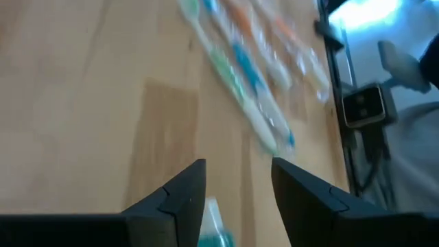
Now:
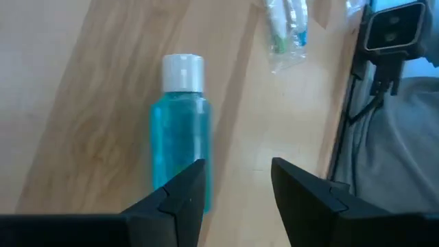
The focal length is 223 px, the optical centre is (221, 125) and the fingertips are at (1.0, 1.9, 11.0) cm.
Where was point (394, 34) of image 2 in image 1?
[365, 109]
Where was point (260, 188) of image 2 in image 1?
out of view
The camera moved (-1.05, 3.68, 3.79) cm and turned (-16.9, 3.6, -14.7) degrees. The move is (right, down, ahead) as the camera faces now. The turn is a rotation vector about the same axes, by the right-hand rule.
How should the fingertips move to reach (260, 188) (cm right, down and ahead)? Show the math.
Match in image 1: out of view, so can't triangulate
Estimated depth ~ 17.8 cm
Right of the camera = (x - centre x) * depth / focal length = (260 - 221) * 17.8 / 223 = 3.1 cm
Down from the camera = (y - centre y) * depth / focal length = (188 - 125) * 17.8 / 223 = 5.0 cm
Offset = (right, down, depth) - fingertips = (3.1, 5.0, 17.8) - (1.0, 1.9, 11.0) = (2.1, 3.1, 6.8) cm
Would the fingertips close on that exact spot? no
